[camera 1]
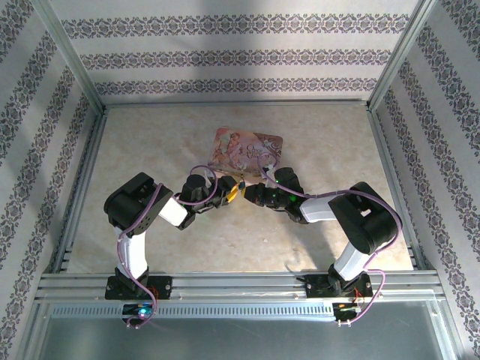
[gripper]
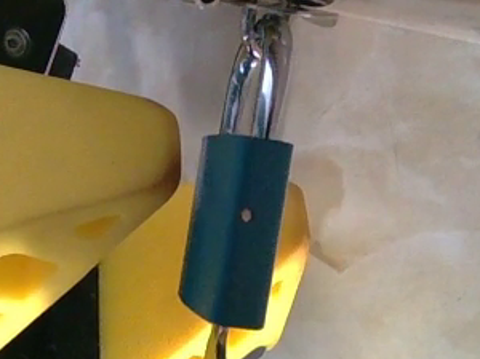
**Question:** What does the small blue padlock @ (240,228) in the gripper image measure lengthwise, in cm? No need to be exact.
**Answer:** about 5 centimeters

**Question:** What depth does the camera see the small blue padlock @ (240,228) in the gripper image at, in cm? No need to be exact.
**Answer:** about 9 centimeters

